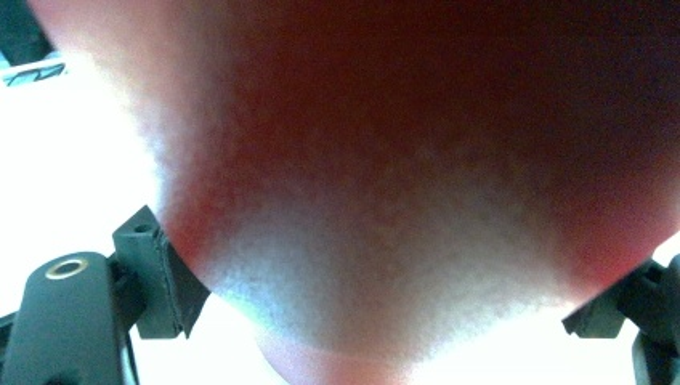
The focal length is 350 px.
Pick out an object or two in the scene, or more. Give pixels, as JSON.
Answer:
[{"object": "close-up", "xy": [385, 161]}]

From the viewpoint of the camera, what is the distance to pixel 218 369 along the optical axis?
0.15 metres

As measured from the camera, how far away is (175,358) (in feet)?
0.50
